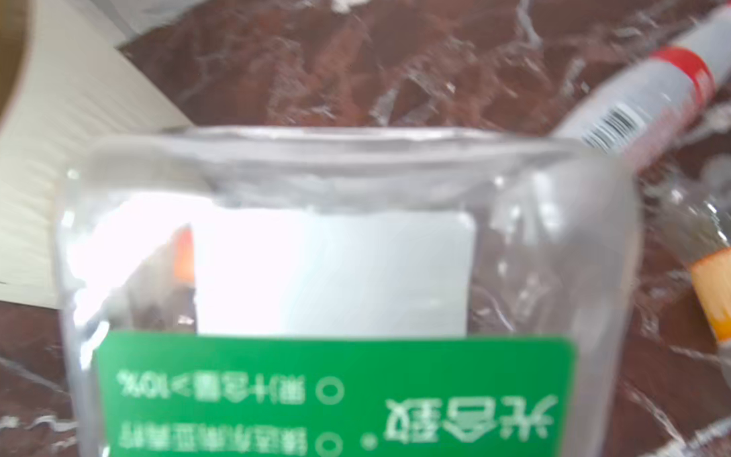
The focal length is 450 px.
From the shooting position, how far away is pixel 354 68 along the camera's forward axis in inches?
17.98

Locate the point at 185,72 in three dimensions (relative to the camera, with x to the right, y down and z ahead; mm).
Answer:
(-224, -178, 555)

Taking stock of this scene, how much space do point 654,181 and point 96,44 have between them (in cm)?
41.3

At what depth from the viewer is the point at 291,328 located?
0.161 feet

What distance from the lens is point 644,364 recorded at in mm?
291

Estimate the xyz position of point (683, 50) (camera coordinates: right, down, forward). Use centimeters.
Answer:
(19.3, -10.0, 30.4)

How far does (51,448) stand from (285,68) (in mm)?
454

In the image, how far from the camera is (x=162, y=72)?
573mm

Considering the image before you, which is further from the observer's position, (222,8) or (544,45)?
(222,8)

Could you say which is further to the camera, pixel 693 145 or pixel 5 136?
pixel 693 145

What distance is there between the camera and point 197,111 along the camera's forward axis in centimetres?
52.4

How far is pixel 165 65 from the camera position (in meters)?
0.574

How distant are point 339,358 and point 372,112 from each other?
0.397 meters

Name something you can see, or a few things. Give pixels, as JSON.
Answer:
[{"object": "green-label bottle", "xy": [329, 401]}]

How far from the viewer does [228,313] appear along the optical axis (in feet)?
0.159

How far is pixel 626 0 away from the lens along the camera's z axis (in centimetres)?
37.7

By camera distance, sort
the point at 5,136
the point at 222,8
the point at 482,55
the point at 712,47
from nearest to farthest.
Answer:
1. the point at 5,136
2. the point at 712,47
3. the point at 482,55
4. the point at 222,8

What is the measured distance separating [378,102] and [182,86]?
0.880 ft
